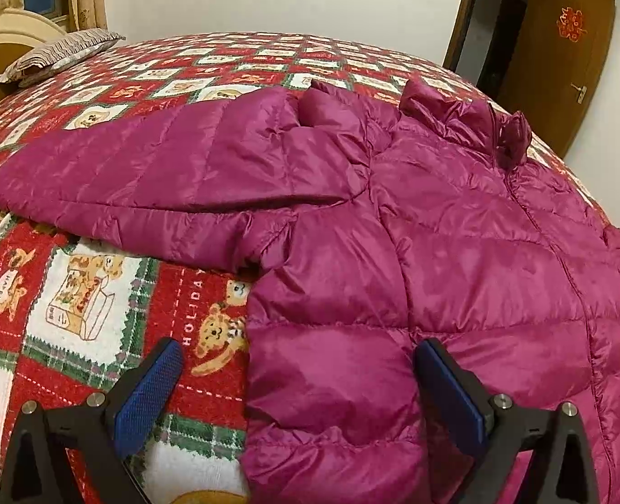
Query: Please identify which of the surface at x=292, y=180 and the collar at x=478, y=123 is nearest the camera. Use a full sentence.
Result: Checking the surface at x=292, y=180 against the collar at x=478, y=123, the one with less depth is the surface at x=292, y=180.
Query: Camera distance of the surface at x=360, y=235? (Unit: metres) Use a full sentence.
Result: The surface at x=360, y=235 lies at roughly 0.123 metres from the camera.
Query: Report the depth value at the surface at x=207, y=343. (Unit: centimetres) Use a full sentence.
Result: In camera coordinates, the surface at x=207, y=343 has a depth of 10.3 centimetres.
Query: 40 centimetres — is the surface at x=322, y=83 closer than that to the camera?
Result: Yes
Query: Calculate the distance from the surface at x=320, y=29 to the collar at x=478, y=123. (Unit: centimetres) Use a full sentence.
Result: The real-world distance between the surface at x=320, y=29 and the collar at x=478, y=123 is approximately 179.6 centimetres.
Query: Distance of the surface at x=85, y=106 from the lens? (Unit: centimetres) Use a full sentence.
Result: Relative to the camera, the surface at x=85, y=106 sits at a depth of 26.3 centimetres.
